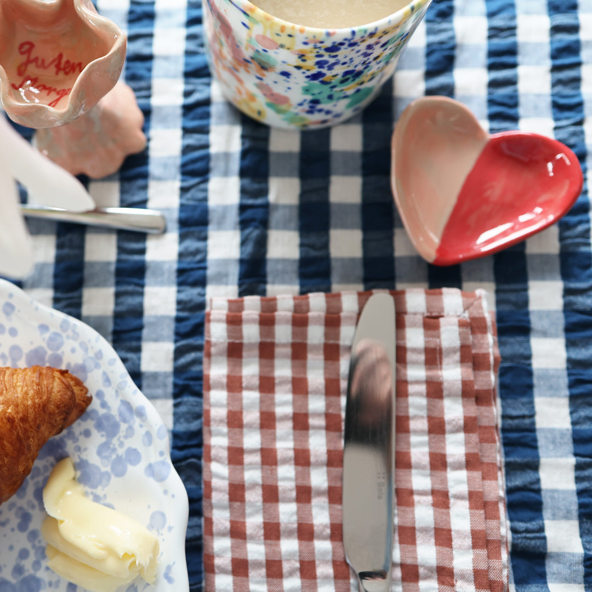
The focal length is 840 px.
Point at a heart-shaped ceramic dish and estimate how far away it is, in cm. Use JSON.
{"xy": [476, 182], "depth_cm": 36.3}
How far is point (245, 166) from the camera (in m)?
0.375
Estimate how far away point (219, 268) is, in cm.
37.3
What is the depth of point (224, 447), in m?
0.357
